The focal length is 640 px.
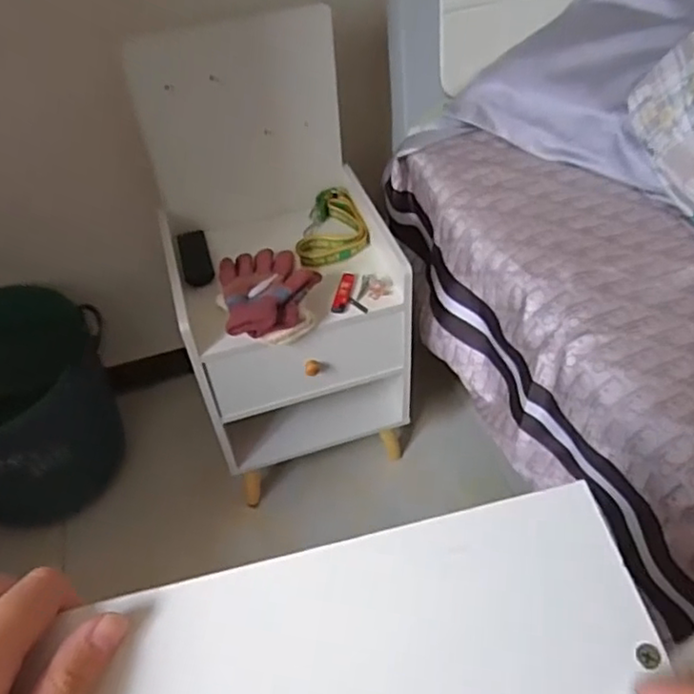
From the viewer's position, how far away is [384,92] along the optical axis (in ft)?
3.383

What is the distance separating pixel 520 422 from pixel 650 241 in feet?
0.915

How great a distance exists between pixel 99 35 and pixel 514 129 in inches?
34.29

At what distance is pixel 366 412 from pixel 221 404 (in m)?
0.254

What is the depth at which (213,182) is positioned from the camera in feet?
3.252

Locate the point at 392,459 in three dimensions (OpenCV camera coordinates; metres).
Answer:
(0.086, 0.214, 1.208)

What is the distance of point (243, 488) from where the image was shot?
113.0 centimetres

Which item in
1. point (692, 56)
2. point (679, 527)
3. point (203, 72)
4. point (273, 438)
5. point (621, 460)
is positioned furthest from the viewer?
point (273, 438)

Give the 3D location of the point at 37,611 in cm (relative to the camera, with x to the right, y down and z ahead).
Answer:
(-11.0, 9.4, 22.6)

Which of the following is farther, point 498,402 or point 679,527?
point 498,402

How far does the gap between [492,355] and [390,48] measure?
1.626 feet

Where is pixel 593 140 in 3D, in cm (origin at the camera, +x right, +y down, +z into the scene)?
(33.8, -28.3, 87.6)

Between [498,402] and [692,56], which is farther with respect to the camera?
[498,402]

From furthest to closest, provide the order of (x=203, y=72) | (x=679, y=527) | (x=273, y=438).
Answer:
(x=273, y=438)
(x=203, y=72)
(x=679, y=527)

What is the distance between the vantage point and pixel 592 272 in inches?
30.23

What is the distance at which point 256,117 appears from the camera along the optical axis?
0.957 meters

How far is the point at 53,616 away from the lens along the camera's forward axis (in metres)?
0.232

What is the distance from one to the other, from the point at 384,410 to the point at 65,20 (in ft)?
3.128

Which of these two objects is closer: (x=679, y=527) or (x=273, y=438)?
(x=679, y=527)

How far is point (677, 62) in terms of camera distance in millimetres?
796

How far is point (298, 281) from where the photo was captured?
879 millimetres

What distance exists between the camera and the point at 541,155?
933mm

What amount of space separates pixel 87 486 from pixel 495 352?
2.596 ft
